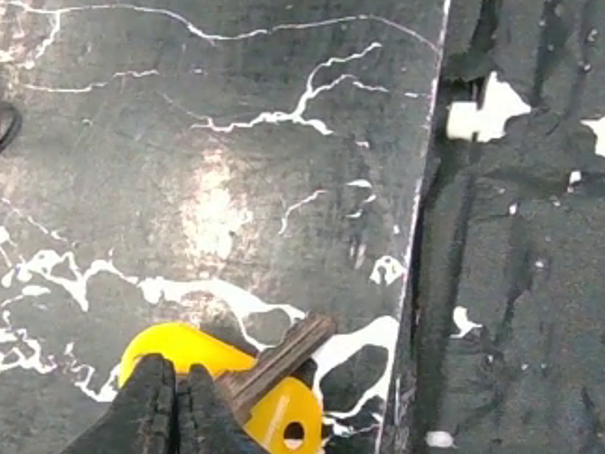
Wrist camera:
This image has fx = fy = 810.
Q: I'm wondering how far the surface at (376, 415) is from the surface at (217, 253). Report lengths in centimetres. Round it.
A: Roughly 5 centimetres.
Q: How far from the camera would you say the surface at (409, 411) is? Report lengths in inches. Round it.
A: About 7 inches from the camera.
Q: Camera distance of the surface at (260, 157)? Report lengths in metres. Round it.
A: Maybe 0.19 metres.
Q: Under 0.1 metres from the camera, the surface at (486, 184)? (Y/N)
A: N
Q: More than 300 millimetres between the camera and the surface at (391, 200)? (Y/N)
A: N
